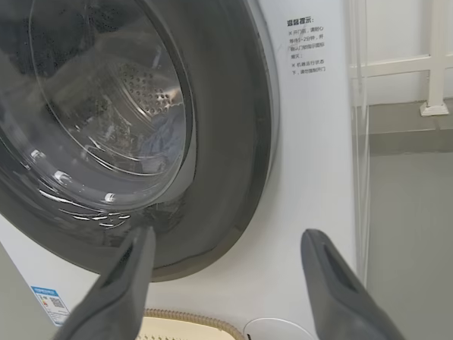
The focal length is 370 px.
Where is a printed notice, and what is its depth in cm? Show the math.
Position in the image: (305, 33)
Edges: (305, 17), (308, 74)
Apparent span = √((308 − 305)² + (74 − 17)²) = 57 px
True span ≈ 4.4 cm
Distance from the camera = focal length × true span ÷ apparent span = 370 × 4.4 ÷ 57 = 28.6 cm
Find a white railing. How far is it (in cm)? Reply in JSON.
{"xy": [430, 63], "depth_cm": 92.8}
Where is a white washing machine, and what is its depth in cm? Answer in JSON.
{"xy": [204, 67], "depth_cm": 30.5}
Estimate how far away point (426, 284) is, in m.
0.62
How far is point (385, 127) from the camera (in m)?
0.98
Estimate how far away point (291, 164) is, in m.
0.36
